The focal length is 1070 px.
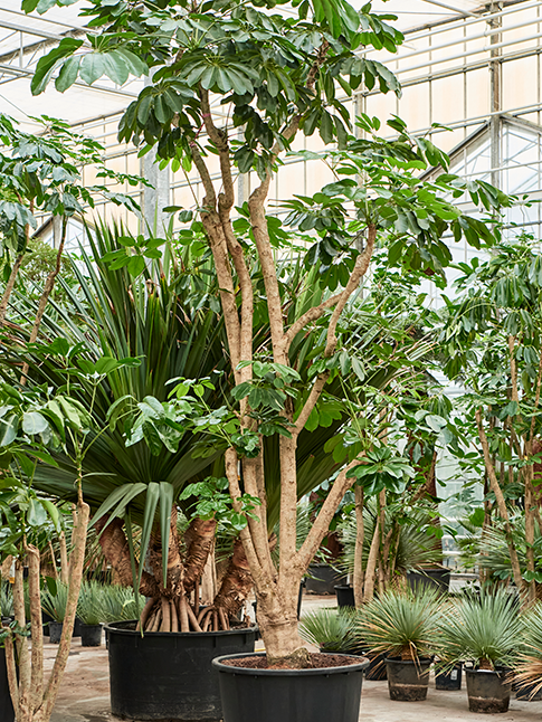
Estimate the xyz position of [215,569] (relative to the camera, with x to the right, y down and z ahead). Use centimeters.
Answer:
(-28, 106, 546)

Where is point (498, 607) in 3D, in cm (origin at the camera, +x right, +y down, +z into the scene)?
(116, 126, 546)

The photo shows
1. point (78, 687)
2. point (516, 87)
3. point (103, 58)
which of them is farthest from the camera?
point (516, 87)

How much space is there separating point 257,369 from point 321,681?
3.53 ft

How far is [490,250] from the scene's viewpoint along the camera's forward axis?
5.26 m

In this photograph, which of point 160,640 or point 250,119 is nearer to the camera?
point 250,119

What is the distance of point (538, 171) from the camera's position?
1130cm

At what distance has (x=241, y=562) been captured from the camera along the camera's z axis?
494 centimetres

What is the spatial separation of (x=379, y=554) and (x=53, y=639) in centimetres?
255

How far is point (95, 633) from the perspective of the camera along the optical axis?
7578 mm

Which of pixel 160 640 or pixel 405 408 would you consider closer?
pixel 405 408

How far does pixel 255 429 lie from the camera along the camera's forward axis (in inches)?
147

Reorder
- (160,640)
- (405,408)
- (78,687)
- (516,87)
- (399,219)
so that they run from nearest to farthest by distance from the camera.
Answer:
(399,219), (405,408), (160,640), (78,687), (516,87)

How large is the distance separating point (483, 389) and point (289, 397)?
2.28 meters

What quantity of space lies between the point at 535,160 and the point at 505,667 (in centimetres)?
741

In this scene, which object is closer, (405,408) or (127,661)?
(405,408)

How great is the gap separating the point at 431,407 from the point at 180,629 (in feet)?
5.37

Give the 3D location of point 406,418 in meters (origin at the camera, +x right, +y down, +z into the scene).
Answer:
(0.50, 0.21, 3.97)

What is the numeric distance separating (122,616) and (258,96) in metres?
3.31

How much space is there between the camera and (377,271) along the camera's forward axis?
576cm

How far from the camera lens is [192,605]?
5.03 meters

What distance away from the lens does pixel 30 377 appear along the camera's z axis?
171 inches

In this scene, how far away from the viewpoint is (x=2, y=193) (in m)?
4.00
